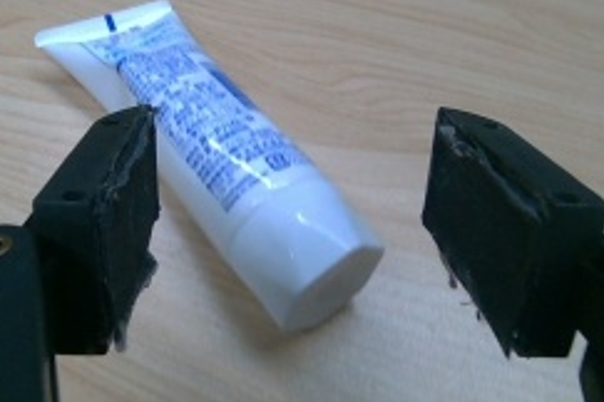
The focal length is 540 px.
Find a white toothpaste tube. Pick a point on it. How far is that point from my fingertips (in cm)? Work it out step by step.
Where the fingertips would meet: at (292, 160), depth ≈ 11.2 cm
White toothpaste tube: at (289, 234), depth ≈ 14.3 cm
Forward = object depth - fingertip depth = 14.3 - 11.2 = 3.1 cm
Right of the fingertips ≈ 0.2 cm
Down from the fingertips ≈ 2.1 cm
Total distance = sqrt(forward^2 + right^2 + down^2) = sqrt(3.1^2 + 0.2^2 + 2.1^2) = 3.7 cm
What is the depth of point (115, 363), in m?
0.160
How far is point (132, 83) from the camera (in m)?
0.187
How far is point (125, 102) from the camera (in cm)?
19.5
